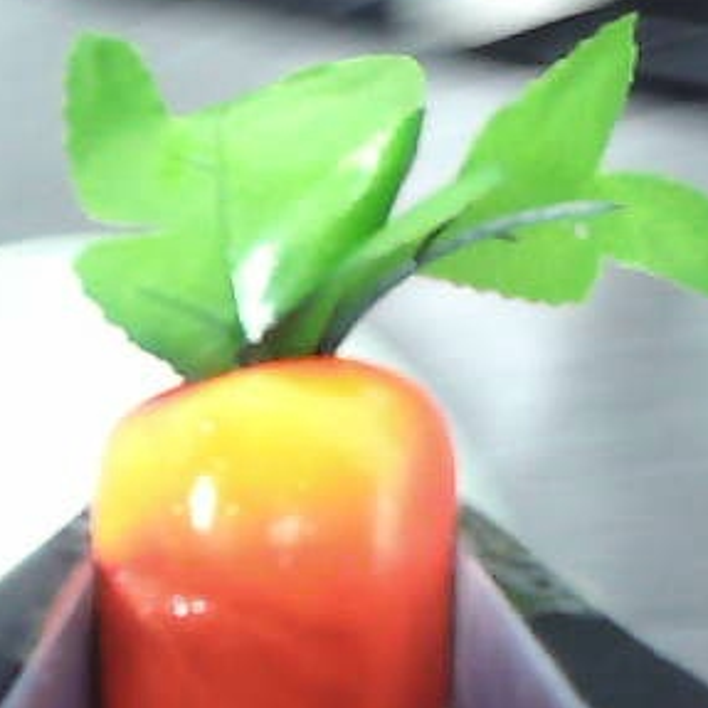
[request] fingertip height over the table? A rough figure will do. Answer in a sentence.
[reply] The drop is 11 cm.
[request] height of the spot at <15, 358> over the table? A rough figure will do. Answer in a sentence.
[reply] It's 0 cm up.
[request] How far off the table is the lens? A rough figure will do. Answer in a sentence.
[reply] The camera is at 24 cm.
